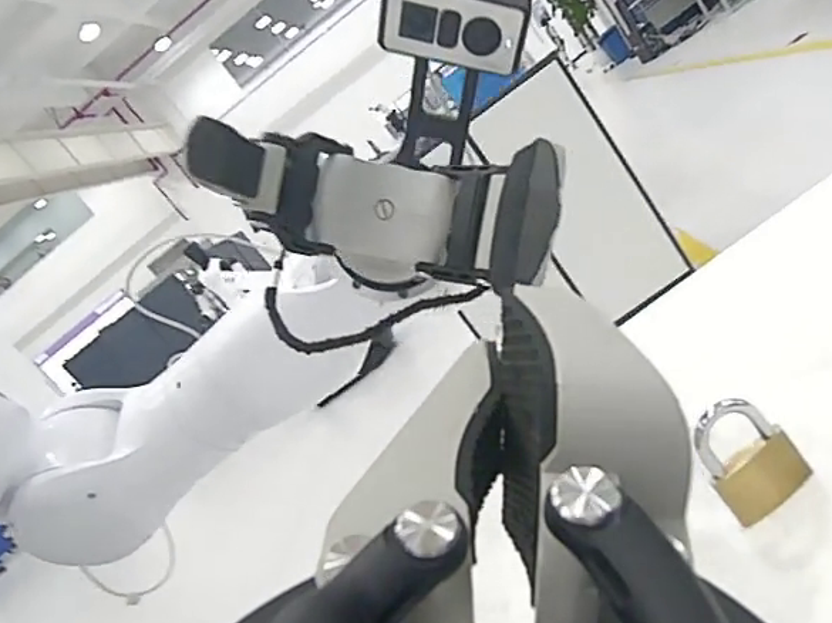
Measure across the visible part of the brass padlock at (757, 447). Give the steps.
Real span ≈ 4.4 cm
Endpoints: (711, 482), (783, 429)
Apparent span = √((783 - 711)² + (482 - 429)²) = 89 px
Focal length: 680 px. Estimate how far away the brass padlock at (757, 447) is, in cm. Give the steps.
Depth = focal length · real span / apparent span = 680 · 4.4 / 89 = 33.6 cm
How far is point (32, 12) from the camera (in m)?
5.242
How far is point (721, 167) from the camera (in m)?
3.416
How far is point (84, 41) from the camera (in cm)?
600.3
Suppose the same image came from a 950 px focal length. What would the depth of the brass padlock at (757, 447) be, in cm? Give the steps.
Depth = focal length · real span / apparent span = 950 · 4.4 / 89 = 47.0 cm
